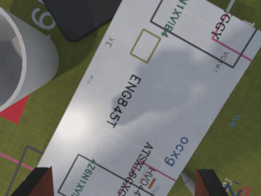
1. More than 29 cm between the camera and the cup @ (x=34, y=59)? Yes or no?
No
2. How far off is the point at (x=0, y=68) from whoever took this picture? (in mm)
271 mm
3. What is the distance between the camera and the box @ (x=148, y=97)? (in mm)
218 mm
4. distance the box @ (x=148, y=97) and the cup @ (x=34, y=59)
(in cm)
9.9 cm
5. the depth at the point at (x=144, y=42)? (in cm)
21.1 cm
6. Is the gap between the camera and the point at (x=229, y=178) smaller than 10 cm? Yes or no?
No
